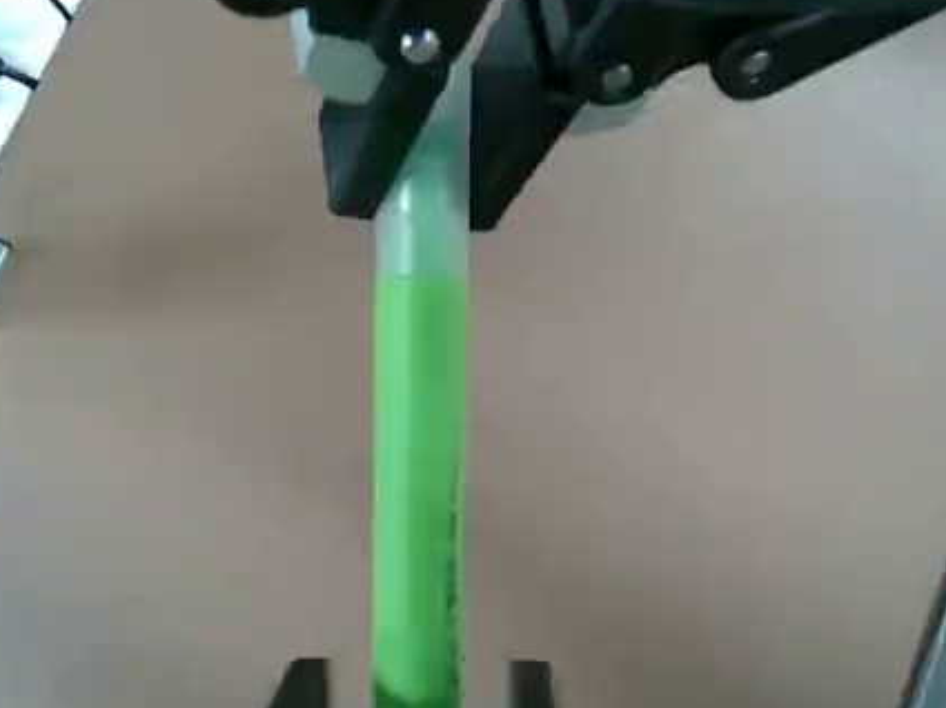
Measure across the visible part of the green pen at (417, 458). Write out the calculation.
Physical size ≈ 1.6 cm
Opposite edges: (376, 458), (465, 458)
Apparent size = 465 - 376 = 89 px
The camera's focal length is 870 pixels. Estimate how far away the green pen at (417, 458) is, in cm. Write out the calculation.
Depth = focal length · physical size / apparent size = 870 · 1.6 / 89 = 15.6 cm
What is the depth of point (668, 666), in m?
0.460
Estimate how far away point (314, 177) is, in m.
0.507
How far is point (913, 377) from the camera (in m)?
0.475
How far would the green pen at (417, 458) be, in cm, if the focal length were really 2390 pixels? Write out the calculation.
Depth = focal length · physical size / apparent size = 2390 · 1.6 / 89 = 43.0 cm
